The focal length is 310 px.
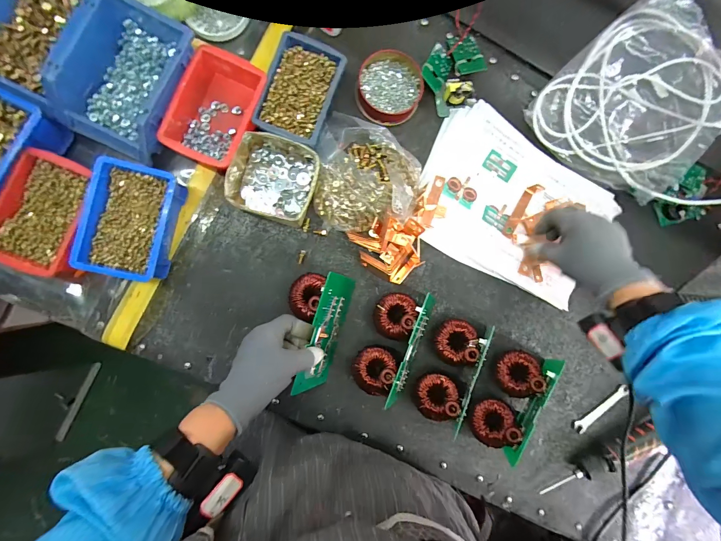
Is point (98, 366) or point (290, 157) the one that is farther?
point (98, 366)

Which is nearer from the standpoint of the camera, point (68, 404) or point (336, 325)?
point (336, 325)

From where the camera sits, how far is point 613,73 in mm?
534

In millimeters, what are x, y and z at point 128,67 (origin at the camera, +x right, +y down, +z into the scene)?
(-332, -290, 450)

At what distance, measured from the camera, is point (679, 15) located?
21.79 inches

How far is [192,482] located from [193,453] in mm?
24

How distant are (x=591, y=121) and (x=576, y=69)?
3.65 inches

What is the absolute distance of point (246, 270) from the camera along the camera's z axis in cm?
47.3

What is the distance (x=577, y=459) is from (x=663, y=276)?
0.344 metres

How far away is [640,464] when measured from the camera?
52.7 cm

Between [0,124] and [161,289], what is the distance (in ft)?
0.936

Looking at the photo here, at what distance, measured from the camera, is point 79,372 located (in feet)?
3.524

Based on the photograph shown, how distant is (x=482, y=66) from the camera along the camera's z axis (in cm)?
50.6

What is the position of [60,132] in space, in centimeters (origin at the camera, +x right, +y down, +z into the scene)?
(-41.2, -18.9, 43.3)

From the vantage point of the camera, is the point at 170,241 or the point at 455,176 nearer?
the point at 170,241

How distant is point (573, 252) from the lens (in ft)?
1.327

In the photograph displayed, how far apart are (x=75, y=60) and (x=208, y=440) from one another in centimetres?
48.6

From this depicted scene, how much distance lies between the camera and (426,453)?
49.5cm

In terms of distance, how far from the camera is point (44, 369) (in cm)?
96.9

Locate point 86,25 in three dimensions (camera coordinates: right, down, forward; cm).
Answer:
(-34.1, -30.4, 39.1)

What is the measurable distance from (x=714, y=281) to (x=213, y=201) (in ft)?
2.682
